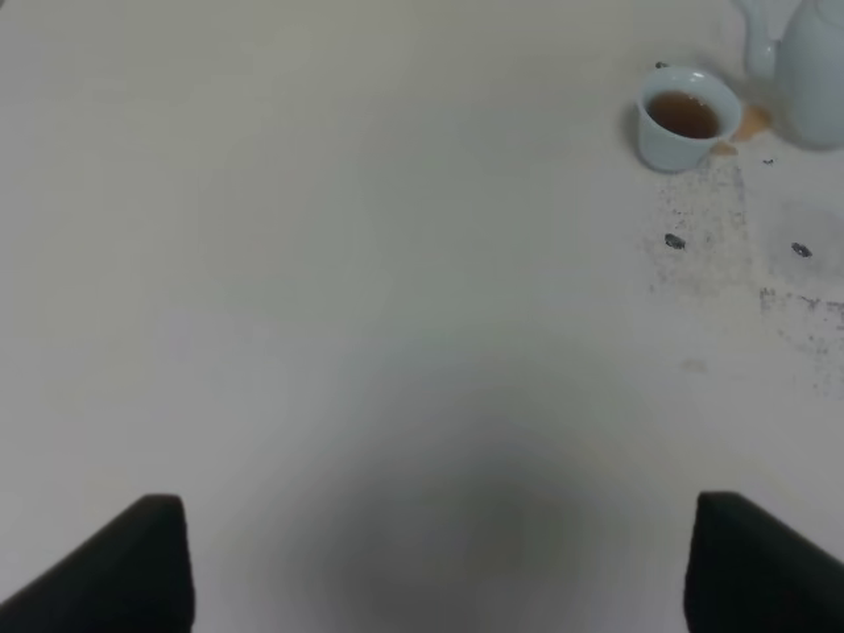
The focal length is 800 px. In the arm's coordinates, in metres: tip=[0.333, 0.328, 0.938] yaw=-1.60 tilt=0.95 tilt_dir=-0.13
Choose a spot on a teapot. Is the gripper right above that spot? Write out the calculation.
Teapot: at (807, 74)
Spot straight below the gripper: below the picture
Offset right in the picture ~ 0.244 m
Offset up in the picture ~ 0.321 m
Picture right, in the arm's axes = (cos(yaw), sin(yaw)) = (cos(-1.60), sin(-1.60)) = (-0.029, -1.000)
Picture up, in the arm's axes = (-sin(yaw), cos(yaw)) = (1.000, -0.029)
Move = offset right * picture right + offset up * picture up = 0.244 * (-0.029, -1.000) + 0.321 * (1.000, -0.029) = (0.314, -0.253) m
New position = tip + move = (0.333, 0.328) + (0.314, -0.253) = (0.647, 0.075) m
Distance to move = sqrt(0.314**2 + (-0.253)**2) = 0.403 m
Lined up (within 0.02 m)? 0.403 >= 0.02, so no
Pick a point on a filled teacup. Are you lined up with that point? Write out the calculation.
Filled teacup: at (686, 116)
Spot straight below the gripper: below the picture
Offset right in the picture ~ 0.180 m
Offset up in the picture ~ 0.306 m
Picture right, in the arm's axes = (cos(yaw), sin(yaw)) = (cos(-1.60), sin(-1.60)) = (-0.029, -1.000)
Picture up, in the arm's axes = (-sin(yaw), cos(yaw)) = (1.000, -0.029)
Move = offset right * picture right + offset up * picture up = 0.180 * (-0.029, -1.000) + 0.306 * (1.000, -0.029) = (0.301, -0.189) m
New position = tip + move = (0.333, 0.328) + (0.301, -0.189) = (0.634, 0.139) m
Distance to move = sqrt(0.301**2 + (-0.189)**2) = 0.355 m
Lined up (within 0.02 m)? 0.355 >= 0.02, so no
